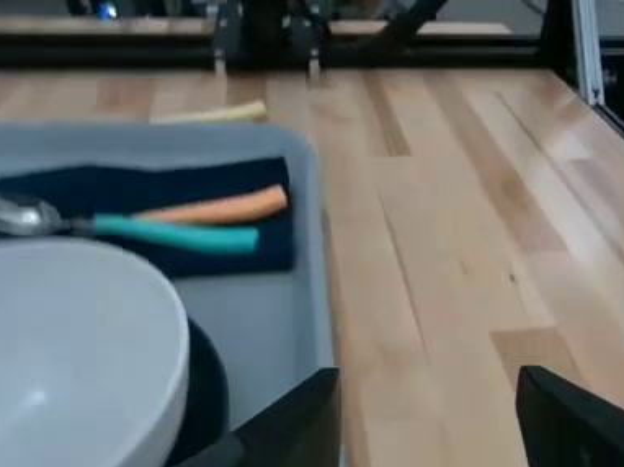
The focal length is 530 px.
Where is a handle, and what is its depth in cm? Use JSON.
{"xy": [222, 242], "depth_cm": 35.6}
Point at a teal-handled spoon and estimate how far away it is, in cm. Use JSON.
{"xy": [12, 214], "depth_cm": 35.7}
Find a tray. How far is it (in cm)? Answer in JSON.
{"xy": [262, 311], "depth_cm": 33.4}
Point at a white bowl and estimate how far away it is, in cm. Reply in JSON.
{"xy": [26, 332], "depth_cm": 24.9}
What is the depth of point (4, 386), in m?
0.25
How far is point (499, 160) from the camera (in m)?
0.50
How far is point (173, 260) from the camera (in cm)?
35.2
